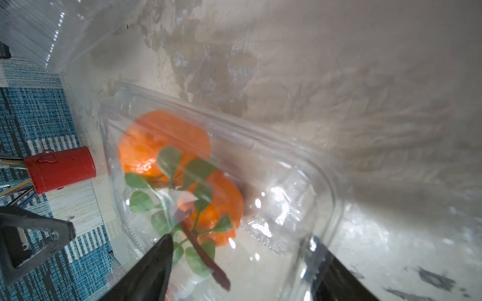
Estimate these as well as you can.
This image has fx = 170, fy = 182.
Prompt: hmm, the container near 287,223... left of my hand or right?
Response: right

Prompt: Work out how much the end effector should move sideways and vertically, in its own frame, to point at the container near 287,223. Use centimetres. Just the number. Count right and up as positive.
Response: [3.8, -2.2]

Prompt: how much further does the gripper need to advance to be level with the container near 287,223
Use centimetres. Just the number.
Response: 3.4

